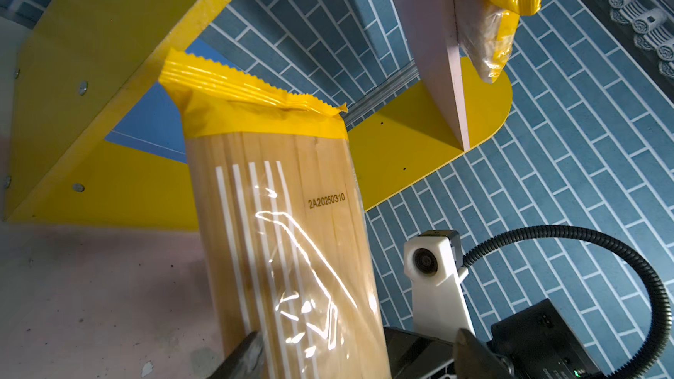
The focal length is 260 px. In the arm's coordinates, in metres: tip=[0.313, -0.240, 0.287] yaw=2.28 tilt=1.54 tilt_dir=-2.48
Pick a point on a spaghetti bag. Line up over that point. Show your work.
Spaghetti bag: at (278, 202)
Where the gripper would land: (302, 365)
Gap right in the image ≈ -0.046 m
Gap up in the image ≈ 0.034 m
Image right, in the arm's axes = (cos(yaw), sin(yaw)) = (cos(2.28), sin(2.28)) = (-0.651, 0.759)
Image up, in the arm's axes = (-sin(yaw), cos(yaw)) = (-0.759, -0.651)
Move = gap right * image right + gap up * image up = -0.046 * (-0.651, 0.759) + 0.034 * (-0.759, -0.651) = (0.004, -0.057) m
New position = tip + move = (0.313, -0.240) + (0.004, -0.057) = (0.317, -0.297) m
Distance to move = sqrt(0.004^2 + (-0.057)^2) = 0.057 m
Lined up before the move (within 0.02 m)? 0.057 >= 0.02, so no
